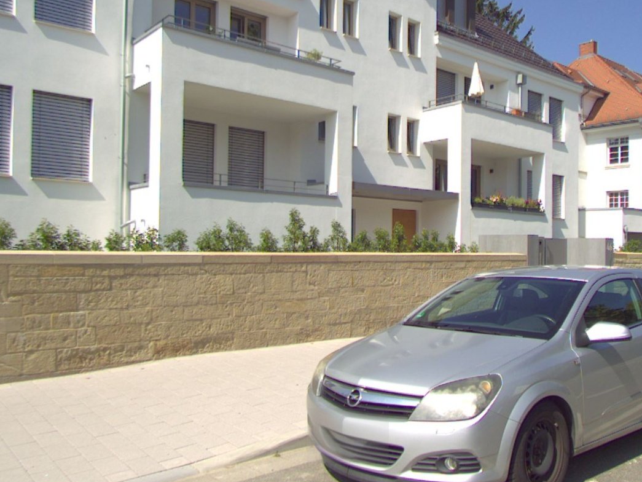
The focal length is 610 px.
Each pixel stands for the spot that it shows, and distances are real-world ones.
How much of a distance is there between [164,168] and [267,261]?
4.76 metres

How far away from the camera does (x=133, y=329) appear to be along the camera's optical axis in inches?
282

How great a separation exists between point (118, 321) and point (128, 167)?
22.4 ft

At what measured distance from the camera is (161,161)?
1204 cm

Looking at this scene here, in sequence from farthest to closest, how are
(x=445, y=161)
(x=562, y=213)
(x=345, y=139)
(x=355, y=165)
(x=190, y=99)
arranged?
(x=562, y=213) → (x=445, y=161) → (x=355, y=165) → (x=345, y=139) → (x=190, y=99)

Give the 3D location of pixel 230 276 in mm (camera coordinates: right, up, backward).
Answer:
(-1182, -440, -7972)

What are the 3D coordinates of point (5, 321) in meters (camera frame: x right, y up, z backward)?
(-3.22, -0.79, -6.28)

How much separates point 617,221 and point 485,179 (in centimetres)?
701

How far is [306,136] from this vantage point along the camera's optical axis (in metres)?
16.2

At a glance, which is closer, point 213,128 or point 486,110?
point 213,128

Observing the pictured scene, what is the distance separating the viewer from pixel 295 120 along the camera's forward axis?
16.2 metres

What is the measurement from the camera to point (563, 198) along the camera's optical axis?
24430 millimetres

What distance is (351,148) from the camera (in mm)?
17146

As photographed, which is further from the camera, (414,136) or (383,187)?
(414,136)

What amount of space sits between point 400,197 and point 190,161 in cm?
662

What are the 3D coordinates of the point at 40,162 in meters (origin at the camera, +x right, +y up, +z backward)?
(-5.58, 1.50, -12.17)

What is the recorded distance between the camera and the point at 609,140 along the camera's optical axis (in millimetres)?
35241

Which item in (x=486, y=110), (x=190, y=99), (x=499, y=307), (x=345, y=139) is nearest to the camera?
(x=499, y=307)

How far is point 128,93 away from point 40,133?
201cm

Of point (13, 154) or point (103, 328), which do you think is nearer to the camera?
point (103, 328)

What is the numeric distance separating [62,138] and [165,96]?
2.34 meters

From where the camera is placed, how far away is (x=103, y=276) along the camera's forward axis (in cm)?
694

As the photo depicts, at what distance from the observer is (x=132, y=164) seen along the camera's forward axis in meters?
13.2
